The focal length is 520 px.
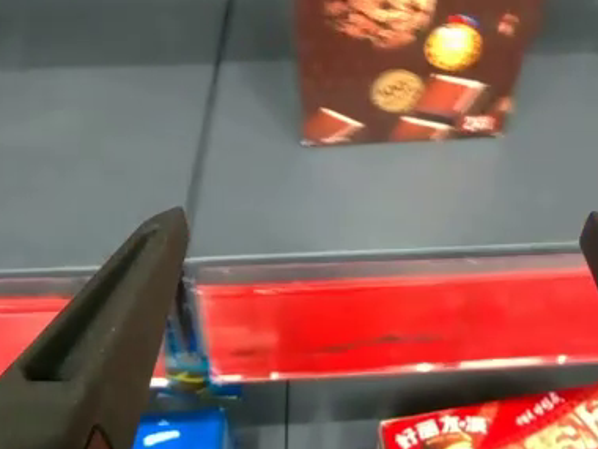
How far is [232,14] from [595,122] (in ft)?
0.674

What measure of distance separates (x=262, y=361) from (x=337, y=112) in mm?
102

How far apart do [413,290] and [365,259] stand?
0.020 meters

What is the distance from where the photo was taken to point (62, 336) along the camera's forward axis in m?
0.086

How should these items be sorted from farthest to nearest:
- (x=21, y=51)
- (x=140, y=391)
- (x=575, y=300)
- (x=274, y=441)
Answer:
1. (x=274, y=441)
2. (x=21, y=51)
3. (x=575, y=300)
4. (x=140, y=391)

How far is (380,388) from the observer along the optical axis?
55.5cm

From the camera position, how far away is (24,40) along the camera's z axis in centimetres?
30.0

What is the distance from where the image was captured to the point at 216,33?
29.2 cm

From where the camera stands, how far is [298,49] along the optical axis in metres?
0.190

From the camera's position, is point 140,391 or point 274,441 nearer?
point 140,391

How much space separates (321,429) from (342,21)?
45.6 centimetres

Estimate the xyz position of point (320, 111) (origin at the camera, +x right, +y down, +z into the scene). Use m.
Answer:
(0.009, -0.046, 0.210)

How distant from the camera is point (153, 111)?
0.822 ft

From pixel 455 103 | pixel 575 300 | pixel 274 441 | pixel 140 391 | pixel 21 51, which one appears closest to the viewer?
pixel 140 391

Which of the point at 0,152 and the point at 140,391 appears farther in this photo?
the point at 0,152

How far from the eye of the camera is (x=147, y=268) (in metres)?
0.103

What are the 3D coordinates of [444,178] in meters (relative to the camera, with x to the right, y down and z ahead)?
(0.060, -0.019, 0.207)

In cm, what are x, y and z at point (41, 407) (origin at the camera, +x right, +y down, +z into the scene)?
(-3.5, 2.5, 7.3)

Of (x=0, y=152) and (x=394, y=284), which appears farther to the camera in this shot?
(x=0, y=152)

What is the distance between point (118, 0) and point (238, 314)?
23.3 cm

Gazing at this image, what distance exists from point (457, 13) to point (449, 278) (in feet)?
0.308

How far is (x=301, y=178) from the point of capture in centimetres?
21.3

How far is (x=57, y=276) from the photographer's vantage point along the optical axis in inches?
7.54
